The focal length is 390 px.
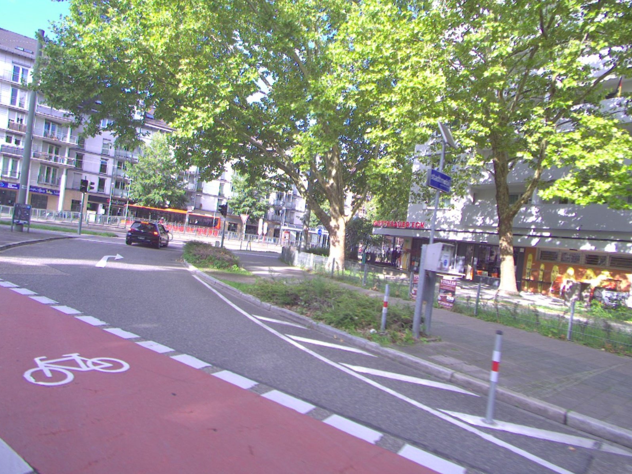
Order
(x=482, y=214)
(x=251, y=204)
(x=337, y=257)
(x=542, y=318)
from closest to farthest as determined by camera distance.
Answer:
(x=542, y=318) → (x=337, y=257) → (x=482, y=214) → (x=251, y=204)

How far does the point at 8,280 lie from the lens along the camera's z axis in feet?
24.9

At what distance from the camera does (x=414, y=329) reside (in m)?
7.37

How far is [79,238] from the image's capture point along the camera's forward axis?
2041 cm

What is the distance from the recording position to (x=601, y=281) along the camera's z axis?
20.7 metres

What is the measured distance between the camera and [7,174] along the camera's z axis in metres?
48.0

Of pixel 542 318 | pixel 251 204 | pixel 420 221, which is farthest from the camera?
pixel 251 204

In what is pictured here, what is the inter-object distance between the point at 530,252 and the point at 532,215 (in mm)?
2158

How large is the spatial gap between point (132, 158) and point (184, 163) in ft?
129

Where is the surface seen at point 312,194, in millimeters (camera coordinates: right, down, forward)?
(-247, -2718, 26182)

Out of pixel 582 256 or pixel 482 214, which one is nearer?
pixel 582 256

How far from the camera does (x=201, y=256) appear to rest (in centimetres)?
1659

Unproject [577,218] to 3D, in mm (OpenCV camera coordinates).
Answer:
(14575, -989, 21665)

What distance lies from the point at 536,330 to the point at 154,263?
1243 centimetres

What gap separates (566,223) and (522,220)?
252 cm

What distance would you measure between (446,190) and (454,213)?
2261cm

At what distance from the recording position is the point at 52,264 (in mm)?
10423

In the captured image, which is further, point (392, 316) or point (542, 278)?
point (542, 278)

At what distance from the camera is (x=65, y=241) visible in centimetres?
1788

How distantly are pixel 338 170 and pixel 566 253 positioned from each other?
56.9 feet

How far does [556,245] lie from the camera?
68.9ft

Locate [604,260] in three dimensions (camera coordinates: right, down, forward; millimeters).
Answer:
(19036, 1522, 25586)

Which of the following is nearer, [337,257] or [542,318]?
[542,318]
